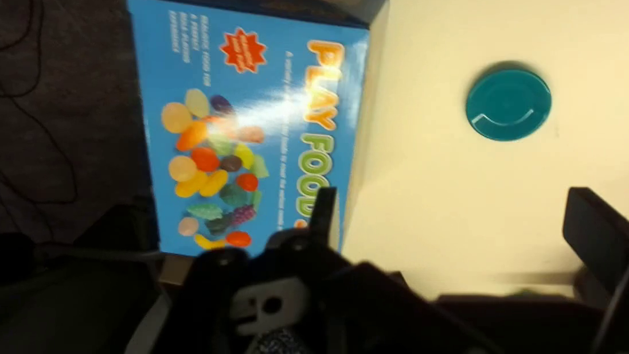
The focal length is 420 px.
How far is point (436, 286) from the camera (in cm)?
69.4
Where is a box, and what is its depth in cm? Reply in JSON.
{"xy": [258, 54], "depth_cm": 36.2}
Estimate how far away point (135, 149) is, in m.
1.770
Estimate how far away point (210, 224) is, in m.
0.459
